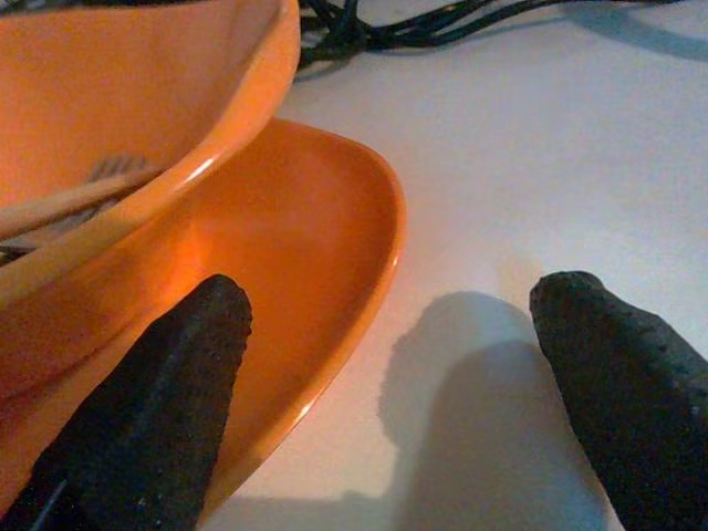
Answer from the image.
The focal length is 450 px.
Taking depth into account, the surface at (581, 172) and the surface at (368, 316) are 97 millimeters apart.
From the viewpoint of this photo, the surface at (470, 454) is 91 millimeters away.
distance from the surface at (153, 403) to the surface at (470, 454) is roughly 63 millimeters
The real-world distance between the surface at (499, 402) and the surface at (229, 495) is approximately 59 millimeters.
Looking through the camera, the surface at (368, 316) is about 104 millimeters away.
